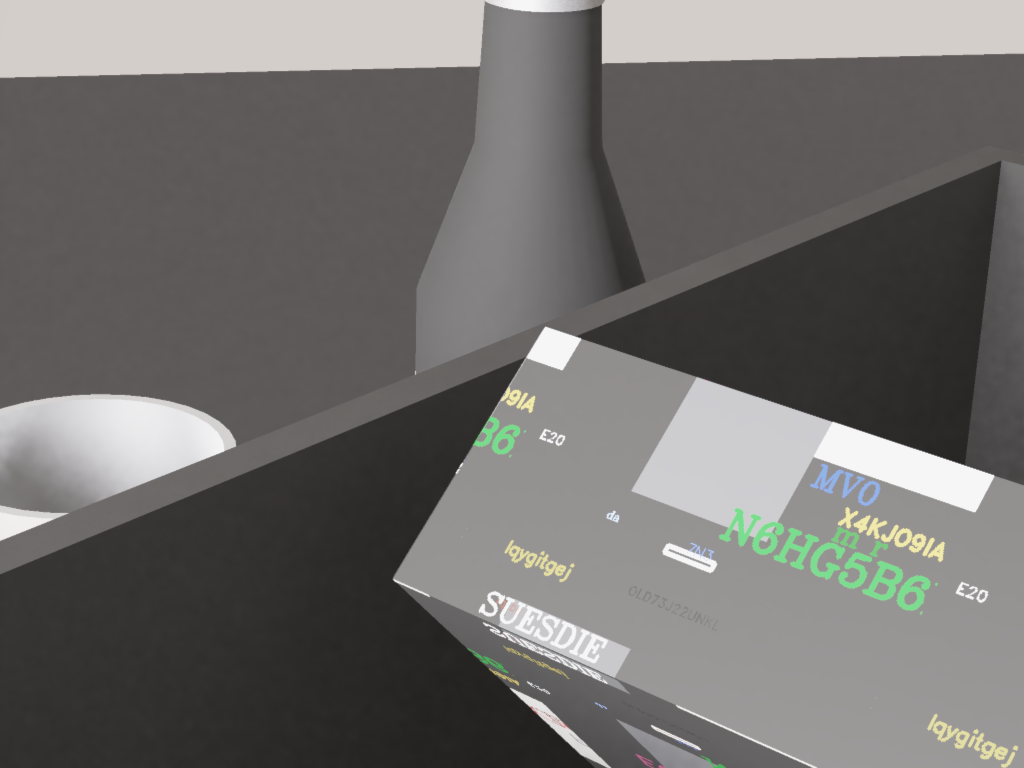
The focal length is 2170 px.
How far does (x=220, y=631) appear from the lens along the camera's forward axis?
1.255 feet

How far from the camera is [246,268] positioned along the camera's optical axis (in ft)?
12.071

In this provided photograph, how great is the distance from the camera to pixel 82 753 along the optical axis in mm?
364

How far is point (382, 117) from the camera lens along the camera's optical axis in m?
4.568

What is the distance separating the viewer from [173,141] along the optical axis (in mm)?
4361

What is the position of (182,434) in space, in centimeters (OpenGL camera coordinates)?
(-8.3, -1.3, -54.7)

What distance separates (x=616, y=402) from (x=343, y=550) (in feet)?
0.229

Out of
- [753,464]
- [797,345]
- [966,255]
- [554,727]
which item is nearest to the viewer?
[753,464]

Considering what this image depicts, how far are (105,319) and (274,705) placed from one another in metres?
3.104

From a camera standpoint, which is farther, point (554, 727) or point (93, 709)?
point (554, 727)

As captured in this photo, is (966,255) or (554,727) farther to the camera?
(966,255)

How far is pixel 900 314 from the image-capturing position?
1.793 feet

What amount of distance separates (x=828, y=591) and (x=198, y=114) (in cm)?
432.3

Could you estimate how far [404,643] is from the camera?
0.425m

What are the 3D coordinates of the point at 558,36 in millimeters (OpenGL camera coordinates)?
(11, 83, -518)

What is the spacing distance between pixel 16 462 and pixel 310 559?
0.175 m

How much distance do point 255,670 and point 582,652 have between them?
79 mm

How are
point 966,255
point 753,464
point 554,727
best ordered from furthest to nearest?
point 966,255
point 554,727
point 753,464

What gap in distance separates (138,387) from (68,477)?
2670 millimetres

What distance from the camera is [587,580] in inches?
13.60

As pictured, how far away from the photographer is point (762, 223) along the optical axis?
13.071ft

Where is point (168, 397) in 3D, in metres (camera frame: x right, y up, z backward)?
(-0.500, -0.020, -3.159)

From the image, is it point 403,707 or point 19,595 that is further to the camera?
point 403,707
